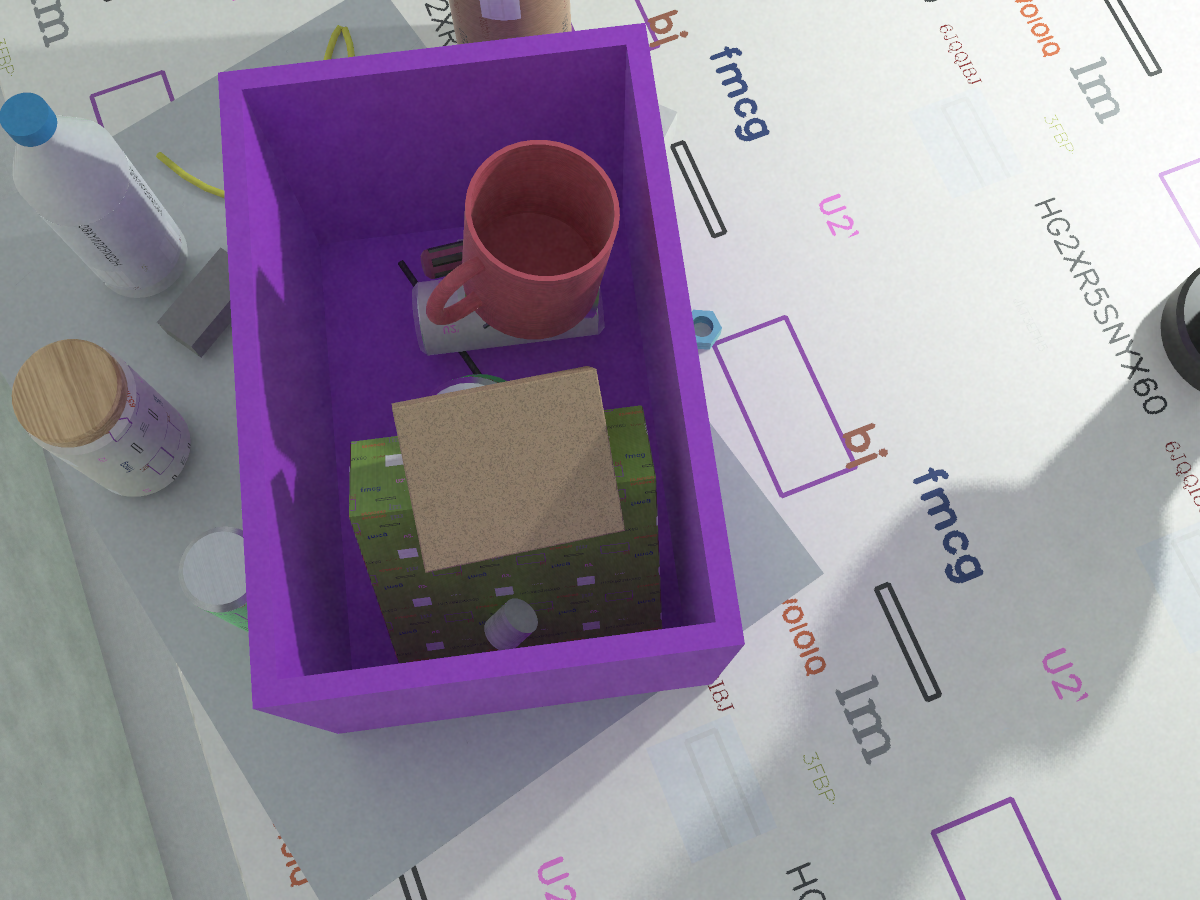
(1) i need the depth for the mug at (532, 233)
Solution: Around 0.810 metres.
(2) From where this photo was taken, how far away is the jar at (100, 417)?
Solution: Around 0.798 metres.
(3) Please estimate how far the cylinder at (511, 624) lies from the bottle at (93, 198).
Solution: Around 0.387 metres.
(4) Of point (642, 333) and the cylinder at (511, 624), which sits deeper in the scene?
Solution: Point (642, 333).
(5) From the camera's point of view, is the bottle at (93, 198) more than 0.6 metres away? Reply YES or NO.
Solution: YES.
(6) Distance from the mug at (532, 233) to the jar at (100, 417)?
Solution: Around 0.293 metres.
